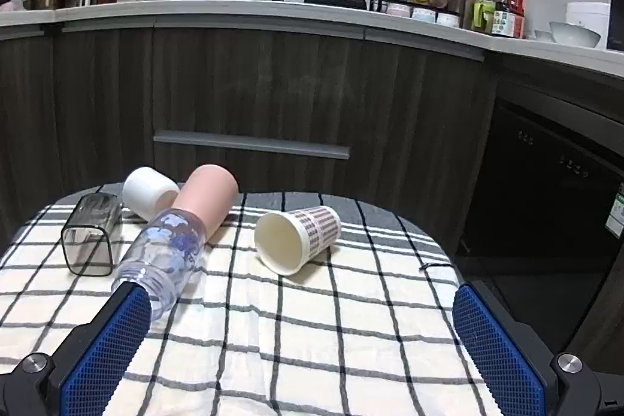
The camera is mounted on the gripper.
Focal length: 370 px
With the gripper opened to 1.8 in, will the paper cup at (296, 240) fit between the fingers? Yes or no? No
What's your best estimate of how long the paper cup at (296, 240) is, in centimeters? That's around 10.1 cm.
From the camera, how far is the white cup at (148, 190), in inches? 17.6 in from the camera.
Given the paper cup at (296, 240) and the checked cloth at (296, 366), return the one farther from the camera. Farther: the paper cup
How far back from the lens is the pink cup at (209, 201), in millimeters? The camera is 438 mm from the pink cup at (209, 201).
